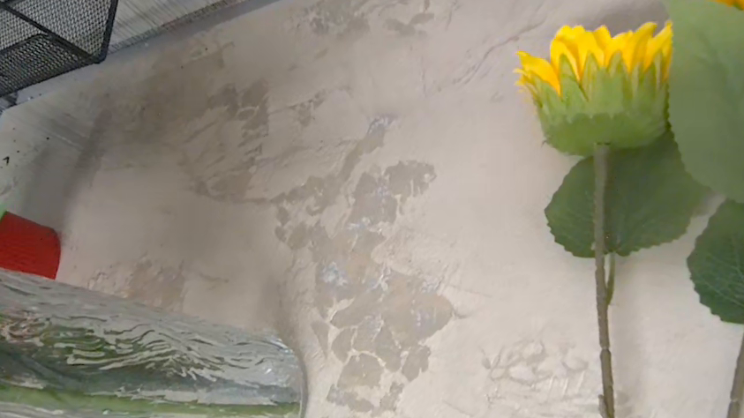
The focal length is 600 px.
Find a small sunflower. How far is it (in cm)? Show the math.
Pixel: (598, 84)
Endpoints: (529, 93), (665, 87)
Span in the image = √((665 - 529)² + (93 - 87)²) = 136 px
Physical span ≈ 6.0 cm
Depth = focal length · physical span / span in the image = 600 · 6.0 / 136 = 26.5 cm
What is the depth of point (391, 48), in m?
0.428
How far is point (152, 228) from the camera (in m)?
0.499
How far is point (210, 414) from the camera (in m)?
0.306
